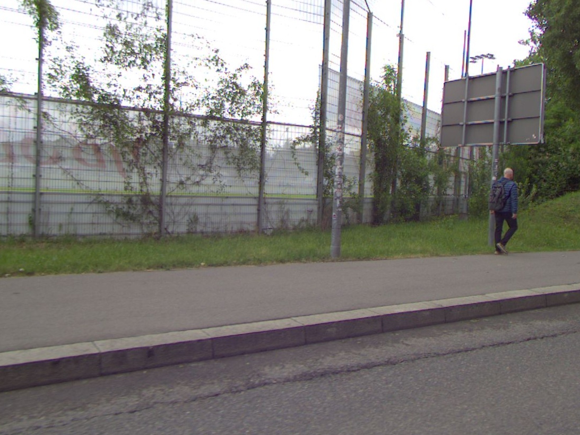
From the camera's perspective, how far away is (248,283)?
6767 millimetres

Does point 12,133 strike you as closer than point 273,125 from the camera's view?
Yes

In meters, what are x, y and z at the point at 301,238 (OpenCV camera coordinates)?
(0.23, 0.41, 10.76)

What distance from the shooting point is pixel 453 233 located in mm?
14333

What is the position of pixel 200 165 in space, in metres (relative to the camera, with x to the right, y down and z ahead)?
(-2.00, -1.11, 11.47)

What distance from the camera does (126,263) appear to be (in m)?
7.54

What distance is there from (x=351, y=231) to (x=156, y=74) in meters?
5.66

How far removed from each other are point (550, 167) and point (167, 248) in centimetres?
2319

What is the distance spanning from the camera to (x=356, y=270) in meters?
8.24

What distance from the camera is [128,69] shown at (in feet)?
33.9

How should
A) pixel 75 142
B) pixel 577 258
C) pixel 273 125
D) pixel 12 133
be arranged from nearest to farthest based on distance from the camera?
pixel 12 133, pixel 75 142, pixel 577 258, pixel 273 125

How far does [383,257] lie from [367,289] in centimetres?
306

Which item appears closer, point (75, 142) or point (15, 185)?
point (15, 185)

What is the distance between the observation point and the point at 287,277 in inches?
289

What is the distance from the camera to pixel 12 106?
8.98 meters

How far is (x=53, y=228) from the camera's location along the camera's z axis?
966 cm

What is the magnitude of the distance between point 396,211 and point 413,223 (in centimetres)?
146

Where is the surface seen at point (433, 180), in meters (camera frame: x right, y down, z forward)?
(5.74, -1.44, 21.40)

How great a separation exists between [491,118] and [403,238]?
4.18 metres

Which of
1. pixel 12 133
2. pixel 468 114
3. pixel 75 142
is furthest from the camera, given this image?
pixel 468 114

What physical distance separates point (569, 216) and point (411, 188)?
18.1 ft

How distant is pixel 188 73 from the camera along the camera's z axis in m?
11.0

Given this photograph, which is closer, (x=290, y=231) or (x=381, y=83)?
(x=290, y=231)
